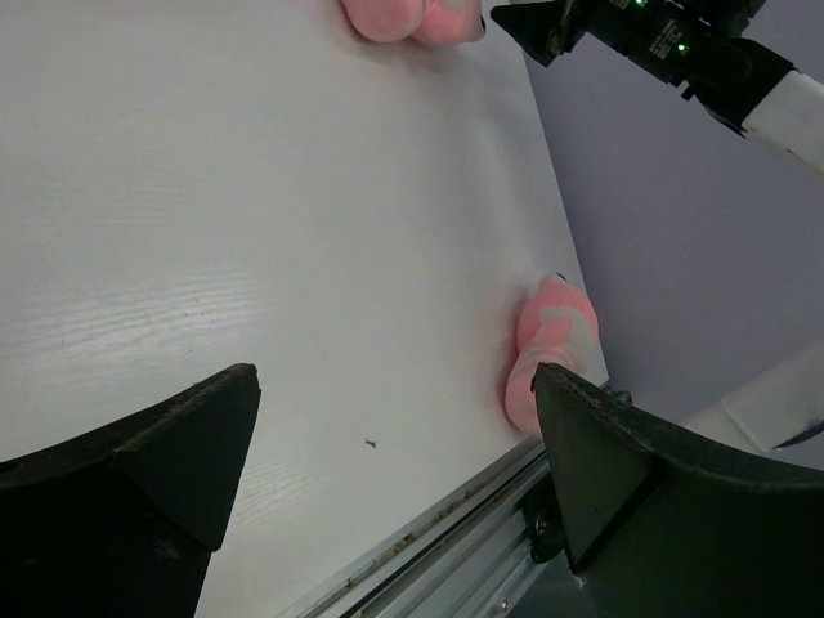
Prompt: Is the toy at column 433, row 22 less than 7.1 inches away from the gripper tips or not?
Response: No

